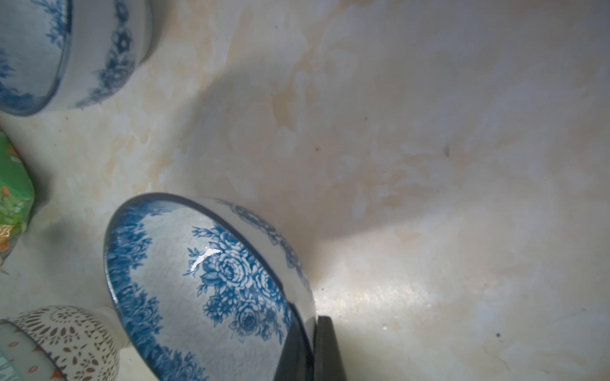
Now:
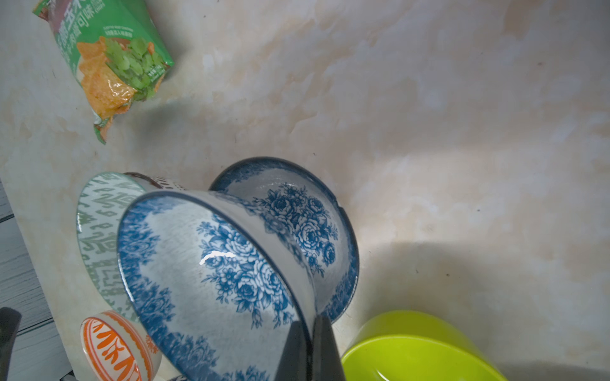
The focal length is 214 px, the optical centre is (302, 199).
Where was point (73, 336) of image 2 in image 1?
out of view
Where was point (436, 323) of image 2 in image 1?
out of view
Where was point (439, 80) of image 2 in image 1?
[243, 175]
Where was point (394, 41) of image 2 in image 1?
[198, 146]
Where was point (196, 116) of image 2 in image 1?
[79, 231]
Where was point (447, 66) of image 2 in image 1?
[245, 162]
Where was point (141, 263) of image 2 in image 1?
moved
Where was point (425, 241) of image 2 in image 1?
hidden
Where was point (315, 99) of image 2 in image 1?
hidden
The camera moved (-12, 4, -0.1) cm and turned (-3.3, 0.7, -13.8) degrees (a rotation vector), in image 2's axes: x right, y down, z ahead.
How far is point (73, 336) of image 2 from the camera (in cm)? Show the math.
Same point in image 1: out of view, so can't triangulate
Depth by eye ≈ 46.4 cm
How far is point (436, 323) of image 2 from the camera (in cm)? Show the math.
Same point in image 1: out of view, so can't triangulate
Depth by eye ≈ 14.4 cm
